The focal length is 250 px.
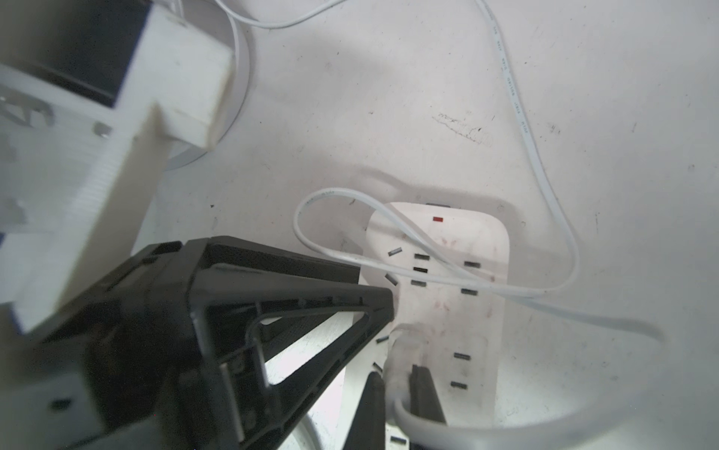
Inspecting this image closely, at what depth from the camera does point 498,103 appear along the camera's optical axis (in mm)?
166

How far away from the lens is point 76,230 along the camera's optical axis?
0.222 ft

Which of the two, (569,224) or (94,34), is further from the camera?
(569,224)

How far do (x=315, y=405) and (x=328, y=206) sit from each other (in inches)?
4.64

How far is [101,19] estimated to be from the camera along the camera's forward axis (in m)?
0.071

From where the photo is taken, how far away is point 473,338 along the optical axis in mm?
124

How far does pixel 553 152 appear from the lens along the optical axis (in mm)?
159

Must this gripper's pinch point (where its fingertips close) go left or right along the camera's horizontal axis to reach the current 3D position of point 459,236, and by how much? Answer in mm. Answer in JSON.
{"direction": "right", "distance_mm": 43}

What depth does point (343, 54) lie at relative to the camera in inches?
7.18

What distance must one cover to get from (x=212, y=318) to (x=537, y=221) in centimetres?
17.4

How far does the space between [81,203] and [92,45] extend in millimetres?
41

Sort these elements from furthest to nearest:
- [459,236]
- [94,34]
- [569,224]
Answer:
[569,224], [459,236], [94,34]

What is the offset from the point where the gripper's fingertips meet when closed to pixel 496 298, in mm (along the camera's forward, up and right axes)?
(31, 19, 60)

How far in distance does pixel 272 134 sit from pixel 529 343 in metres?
0.209

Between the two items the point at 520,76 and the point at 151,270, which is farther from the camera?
the point at 520,76

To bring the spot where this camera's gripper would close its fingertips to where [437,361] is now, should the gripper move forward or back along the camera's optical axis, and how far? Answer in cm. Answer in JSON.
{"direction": "forward", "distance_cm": 3.1}

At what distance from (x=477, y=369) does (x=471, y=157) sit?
0.116 m

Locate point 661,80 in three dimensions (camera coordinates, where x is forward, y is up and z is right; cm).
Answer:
(15.7, 8.8, 18.4)

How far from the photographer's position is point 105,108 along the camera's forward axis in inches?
2.80

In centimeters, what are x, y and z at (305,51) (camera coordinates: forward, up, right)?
(18.6, 12.3, -4.6)

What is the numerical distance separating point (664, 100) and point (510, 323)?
160 mm

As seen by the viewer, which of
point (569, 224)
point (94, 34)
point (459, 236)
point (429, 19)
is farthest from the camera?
point (429, 19)

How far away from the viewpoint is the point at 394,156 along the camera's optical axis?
16.9 cm

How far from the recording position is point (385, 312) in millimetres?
123

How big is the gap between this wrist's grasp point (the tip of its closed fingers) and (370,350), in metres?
0.045

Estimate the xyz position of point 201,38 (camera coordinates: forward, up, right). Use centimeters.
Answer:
(7.9, 5.7, -5.2)

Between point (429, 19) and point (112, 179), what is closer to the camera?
point (112, 179)
